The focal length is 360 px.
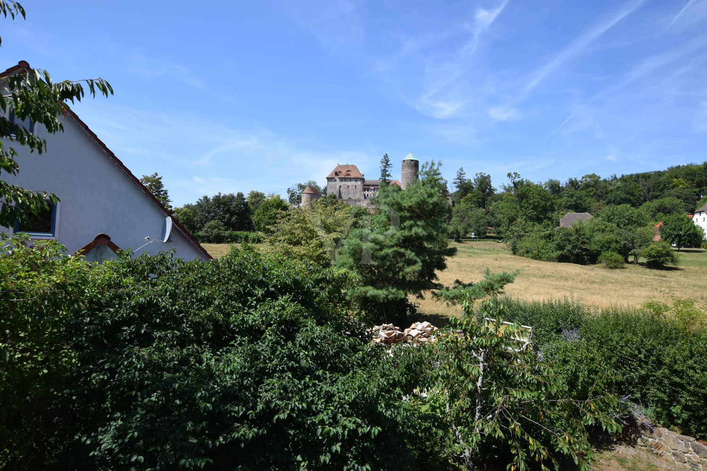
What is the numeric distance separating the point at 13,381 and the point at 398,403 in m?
4.17

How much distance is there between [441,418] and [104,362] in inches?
188

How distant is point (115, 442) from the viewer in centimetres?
357

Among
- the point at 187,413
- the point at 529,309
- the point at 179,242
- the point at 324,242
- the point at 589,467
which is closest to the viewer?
the point at 187,413

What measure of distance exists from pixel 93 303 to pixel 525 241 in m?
57.4

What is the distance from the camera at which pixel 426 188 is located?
51.0 ft

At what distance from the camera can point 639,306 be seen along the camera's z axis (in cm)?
2112

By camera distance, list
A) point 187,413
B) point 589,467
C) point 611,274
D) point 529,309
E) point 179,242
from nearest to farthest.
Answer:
point 187,413
point 589,467
point 179,242
point 529,309
point 611,274

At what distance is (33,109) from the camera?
12.1 ft

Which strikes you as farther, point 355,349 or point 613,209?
point 613,209

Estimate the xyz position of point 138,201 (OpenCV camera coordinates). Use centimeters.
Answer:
(-571, -91, 968)

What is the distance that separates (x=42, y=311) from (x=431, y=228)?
1357 centimetres

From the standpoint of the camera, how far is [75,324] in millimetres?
4223

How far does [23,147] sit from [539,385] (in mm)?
11651

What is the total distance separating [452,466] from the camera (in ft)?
18.5

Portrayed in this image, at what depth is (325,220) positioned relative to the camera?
19672mm

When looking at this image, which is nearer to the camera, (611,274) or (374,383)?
(374,383)

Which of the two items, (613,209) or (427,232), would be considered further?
(613,209)

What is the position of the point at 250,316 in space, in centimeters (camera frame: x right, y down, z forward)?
(-137, 109, 489)

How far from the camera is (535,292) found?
2550 centimetres

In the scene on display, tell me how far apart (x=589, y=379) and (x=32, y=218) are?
1311cm

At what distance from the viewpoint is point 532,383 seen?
5.55 metres

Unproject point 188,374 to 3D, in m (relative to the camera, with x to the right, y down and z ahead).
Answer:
(-1.83, 1.55, 4.05)
